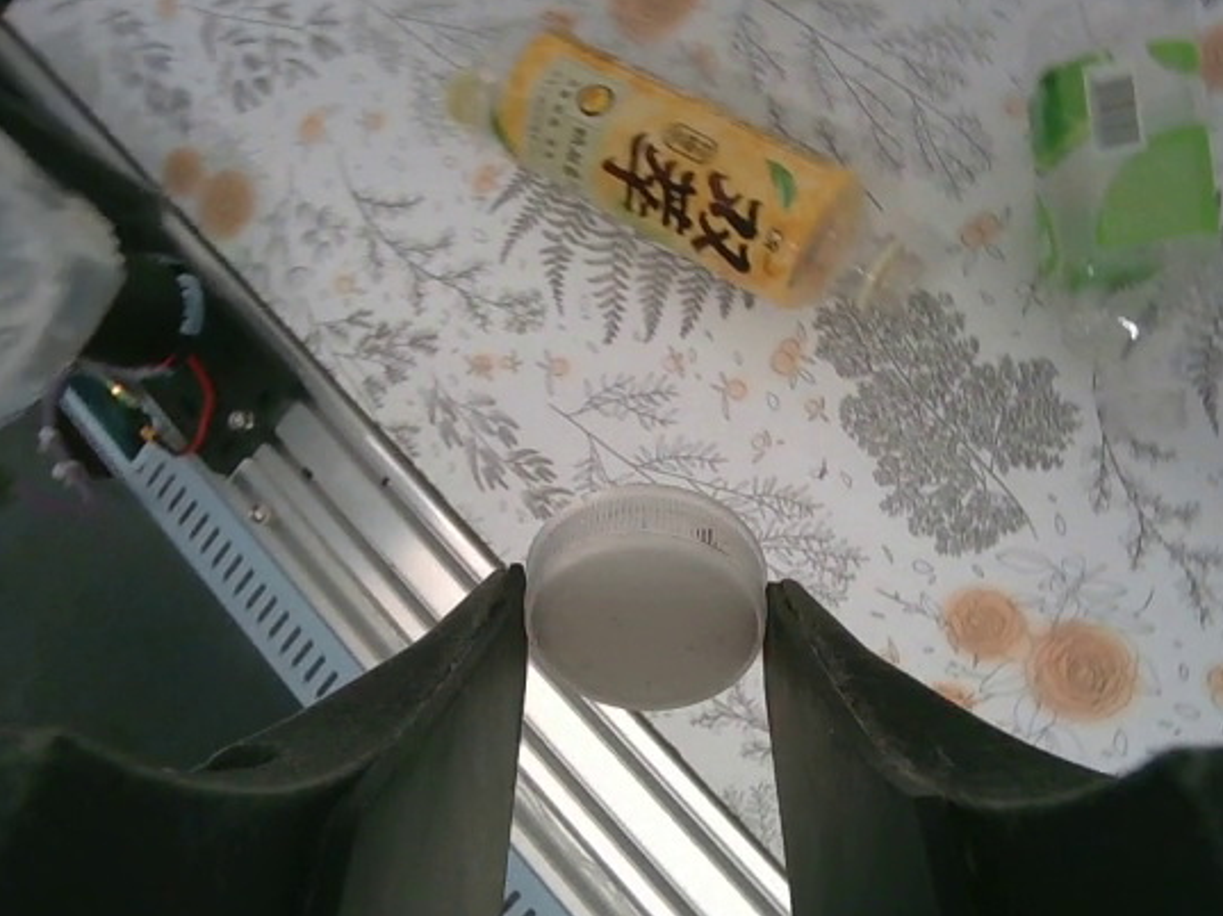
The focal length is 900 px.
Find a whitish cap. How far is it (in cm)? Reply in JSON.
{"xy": [647, 595], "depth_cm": 13.7}
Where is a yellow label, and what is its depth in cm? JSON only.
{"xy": [666, 169], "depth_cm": 36.2}
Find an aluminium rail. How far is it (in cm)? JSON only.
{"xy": [383, 506], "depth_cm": 46.2}
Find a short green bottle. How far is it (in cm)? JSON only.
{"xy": [1121, 140], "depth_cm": 31.5}
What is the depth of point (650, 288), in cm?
42.6
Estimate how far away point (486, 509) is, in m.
0.44
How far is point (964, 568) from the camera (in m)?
0.38
